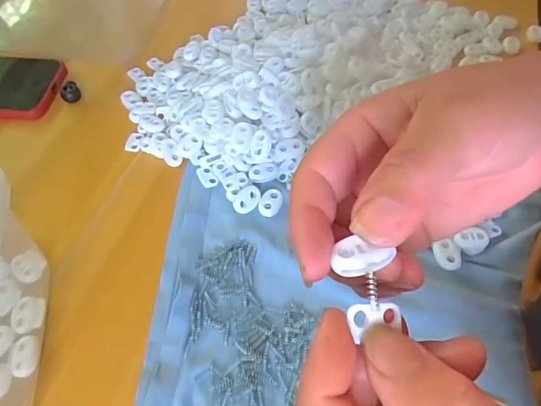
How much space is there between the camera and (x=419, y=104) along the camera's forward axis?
0.156 metres

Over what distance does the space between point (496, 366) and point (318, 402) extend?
17.4 cm

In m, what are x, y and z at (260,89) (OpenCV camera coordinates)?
(-0.007, -0.087, 0.318)

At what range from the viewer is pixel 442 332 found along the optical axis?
248 mm

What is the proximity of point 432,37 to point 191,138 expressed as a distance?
0.259 meters

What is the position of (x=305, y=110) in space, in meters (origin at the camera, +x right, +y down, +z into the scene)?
(0.026, -0.069, 0.309)

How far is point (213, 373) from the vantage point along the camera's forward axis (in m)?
0.232

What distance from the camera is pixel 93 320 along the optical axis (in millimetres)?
253

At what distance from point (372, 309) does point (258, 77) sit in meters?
0.235

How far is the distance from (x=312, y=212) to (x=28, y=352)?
195mm

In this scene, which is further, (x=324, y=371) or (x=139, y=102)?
(x=139, y=102)

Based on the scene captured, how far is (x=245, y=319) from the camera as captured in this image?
0.250m

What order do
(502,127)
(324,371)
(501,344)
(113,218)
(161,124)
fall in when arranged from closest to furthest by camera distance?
(324,371), (502,127), (501,344), (113,218), (161,124)

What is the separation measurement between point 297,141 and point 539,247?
173 millimetres

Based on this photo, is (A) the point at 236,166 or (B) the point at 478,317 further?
(A) the point at 236,166

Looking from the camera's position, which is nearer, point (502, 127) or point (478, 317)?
point (502, 127)

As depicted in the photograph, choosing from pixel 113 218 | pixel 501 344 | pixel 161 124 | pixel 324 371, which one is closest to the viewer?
pixel 324 371

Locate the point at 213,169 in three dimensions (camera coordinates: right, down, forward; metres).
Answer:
(-0.043, -0.025, 0.309)

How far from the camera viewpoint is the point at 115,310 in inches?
10.22

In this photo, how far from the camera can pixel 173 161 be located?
1.032 ft

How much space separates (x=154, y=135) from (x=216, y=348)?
17.2 cm

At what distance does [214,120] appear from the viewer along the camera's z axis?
30.8 cm

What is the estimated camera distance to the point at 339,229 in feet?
0.546
